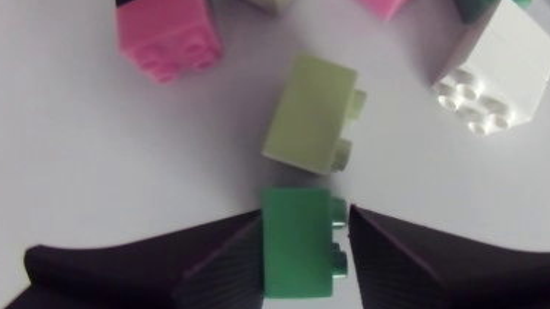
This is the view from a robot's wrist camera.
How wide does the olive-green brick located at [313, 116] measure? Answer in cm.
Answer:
2.0 centimeters
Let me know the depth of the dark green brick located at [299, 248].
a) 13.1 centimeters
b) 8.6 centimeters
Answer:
b)
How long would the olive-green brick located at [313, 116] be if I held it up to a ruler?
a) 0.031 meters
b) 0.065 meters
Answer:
a)
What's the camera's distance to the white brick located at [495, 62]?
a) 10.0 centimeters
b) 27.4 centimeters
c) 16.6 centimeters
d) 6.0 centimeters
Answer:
a)
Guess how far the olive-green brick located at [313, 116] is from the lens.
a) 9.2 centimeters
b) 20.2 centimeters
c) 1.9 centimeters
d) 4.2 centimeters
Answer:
a)
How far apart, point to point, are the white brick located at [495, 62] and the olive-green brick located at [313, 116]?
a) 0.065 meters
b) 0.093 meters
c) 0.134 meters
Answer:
a)
